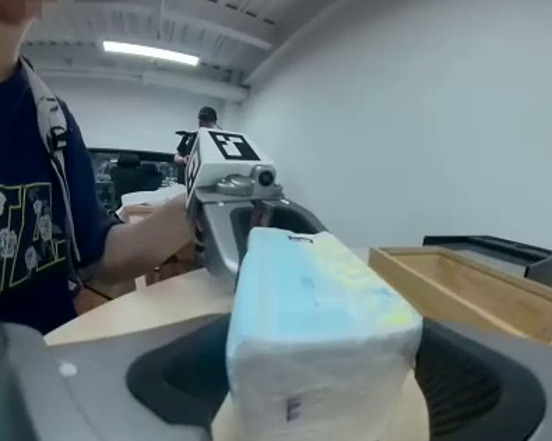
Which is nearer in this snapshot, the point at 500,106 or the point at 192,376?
the point at 192,376

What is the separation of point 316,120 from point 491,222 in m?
1.581

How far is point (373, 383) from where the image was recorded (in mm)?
58

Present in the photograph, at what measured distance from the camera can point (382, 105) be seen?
1.176m

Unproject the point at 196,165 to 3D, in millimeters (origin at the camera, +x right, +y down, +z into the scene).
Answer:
(-78, -53, 202)

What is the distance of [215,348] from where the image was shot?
0.217 ft

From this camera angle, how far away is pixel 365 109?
1299mm

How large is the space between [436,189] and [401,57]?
3.000 ft

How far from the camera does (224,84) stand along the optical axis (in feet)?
10.713

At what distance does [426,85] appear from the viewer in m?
0.887

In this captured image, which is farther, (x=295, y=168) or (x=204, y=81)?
(x=204, y=81)

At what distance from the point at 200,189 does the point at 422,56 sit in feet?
4.926

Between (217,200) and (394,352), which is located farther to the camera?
(217,200)

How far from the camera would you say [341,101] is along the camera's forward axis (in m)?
1.497

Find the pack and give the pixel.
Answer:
(316,332)

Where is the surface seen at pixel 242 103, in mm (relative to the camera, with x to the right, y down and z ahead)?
(-640, -2005, 3447)

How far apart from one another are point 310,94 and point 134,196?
5.570 feet

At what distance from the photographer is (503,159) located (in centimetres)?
59.2
